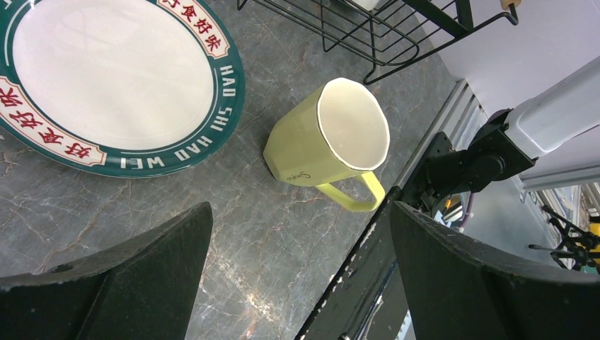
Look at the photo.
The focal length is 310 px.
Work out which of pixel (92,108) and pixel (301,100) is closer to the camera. pixel (92,108)
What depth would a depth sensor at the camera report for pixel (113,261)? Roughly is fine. 8 centimetres
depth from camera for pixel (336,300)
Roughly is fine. 34 centimetres
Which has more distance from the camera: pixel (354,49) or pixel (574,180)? pixel (574,180)
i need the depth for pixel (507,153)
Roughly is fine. 38 centimetres
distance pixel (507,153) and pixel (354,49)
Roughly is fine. 26 centimetres
